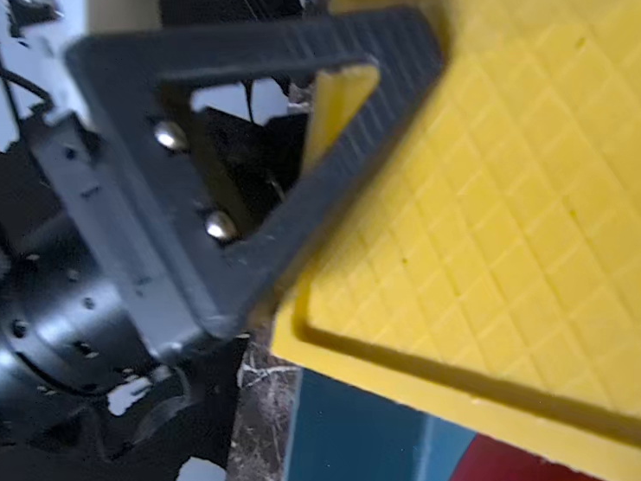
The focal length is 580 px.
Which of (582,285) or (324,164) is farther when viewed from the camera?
(324,164)

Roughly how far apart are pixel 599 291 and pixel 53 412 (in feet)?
0.573

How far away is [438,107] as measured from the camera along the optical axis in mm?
140

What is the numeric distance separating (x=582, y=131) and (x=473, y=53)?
3.6cm

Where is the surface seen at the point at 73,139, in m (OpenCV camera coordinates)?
(-0.053, -0.019, 0.149)

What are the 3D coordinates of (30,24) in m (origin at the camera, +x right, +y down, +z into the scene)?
(-0.077, -0.052, 0.193)

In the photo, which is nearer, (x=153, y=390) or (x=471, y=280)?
(x=471, y=280)

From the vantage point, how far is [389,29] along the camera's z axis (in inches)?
5.60

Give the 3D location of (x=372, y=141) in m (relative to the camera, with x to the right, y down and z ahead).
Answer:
(0.013, -0.020, 0.139)

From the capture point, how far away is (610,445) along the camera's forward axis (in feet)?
0.283

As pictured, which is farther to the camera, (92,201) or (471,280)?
(92,201)

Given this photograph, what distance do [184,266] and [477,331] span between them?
0.065 meters

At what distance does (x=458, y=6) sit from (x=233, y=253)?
0.240 ft

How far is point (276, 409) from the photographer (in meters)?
0.599

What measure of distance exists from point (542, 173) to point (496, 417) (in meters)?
0.046

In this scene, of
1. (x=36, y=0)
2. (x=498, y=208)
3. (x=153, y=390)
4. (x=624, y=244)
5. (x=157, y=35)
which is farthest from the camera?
(x=153, y=390)

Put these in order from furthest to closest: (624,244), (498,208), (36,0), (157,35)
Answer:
(36,0) > (157,35) > (498,208) > (624,244)

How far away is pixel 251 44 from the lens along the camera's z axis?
0.144 meters

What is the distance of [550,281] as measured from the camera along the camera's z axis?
106mm

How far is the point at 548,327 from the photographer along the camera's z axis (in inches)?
4.11

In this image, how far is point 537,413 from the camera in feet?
0.332

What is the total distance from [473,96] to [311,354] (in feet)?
0.238

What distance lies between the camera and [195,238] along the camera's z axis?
0.135 m
